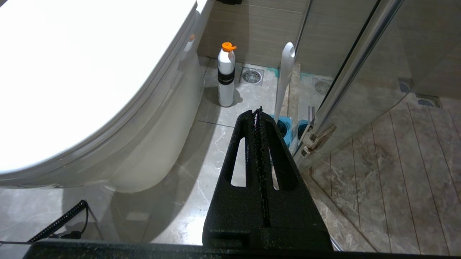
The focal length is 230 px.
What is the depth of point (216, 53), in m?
1.038
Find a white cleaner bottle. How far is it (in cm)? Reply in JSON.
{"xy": [226, 57], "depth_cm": 73.2}
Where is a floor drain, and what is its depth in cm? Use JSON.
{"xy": [252, 76], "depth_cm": 100.7}
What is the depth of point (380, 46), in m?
0.292
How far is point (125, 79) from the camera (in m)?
0.392
